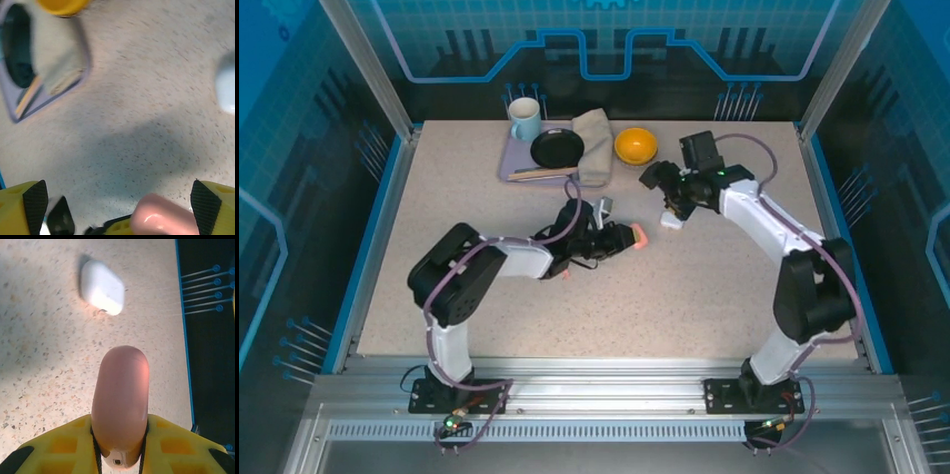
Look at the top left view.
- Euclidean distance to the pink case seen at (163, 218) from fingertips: 0.086 metres
